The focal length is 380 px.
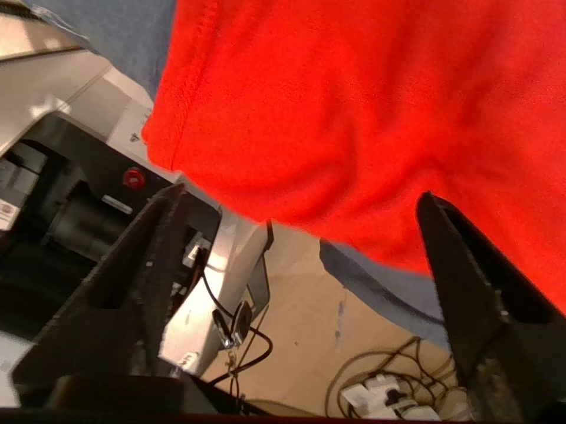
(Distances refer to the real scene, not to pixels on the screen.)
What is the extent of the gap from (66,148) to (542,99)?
529 millimetres

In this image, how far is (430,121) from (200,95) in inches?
3.95

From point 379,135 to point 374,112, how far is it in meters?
0.010

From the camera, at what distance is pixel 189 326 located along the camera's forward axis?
0.653 metres

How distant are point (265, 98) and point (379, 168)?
0.060 m

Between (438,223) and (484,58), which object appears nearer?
(438,223)

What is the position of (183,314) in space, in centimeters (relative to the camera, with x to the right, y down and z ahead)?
(-17.2, 17.5, 64.2)

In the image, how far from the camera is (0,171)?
0.519 meters

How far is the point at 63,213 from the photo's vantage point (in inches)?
22.52

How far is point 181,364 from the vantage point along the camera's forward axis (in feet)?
2.239

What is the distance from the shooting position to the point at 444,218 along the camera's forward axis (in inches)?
4.22

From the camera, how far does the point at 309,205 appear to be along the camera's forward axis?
178 mm

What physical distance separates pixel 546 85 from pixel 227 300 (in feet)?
1.876

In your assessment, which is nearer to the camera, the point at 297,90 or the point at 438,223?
the point at 438,223

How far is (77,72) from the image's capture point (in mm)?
456

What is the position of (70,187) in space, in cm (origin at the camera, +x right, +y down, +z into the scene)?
(-33.7, -3.9, 58.4)

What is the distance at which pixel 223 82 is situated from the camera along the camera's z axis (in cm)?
15.8

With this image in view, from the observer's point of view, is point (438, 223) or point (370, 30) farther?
point (370, 30)

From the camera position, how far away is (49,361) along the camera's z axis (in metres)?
0.063

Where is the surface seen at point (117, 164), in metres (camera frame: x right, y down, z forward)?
(-0.229, -0.067, 0.513)

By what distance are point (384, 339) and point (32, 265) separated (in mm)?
1009
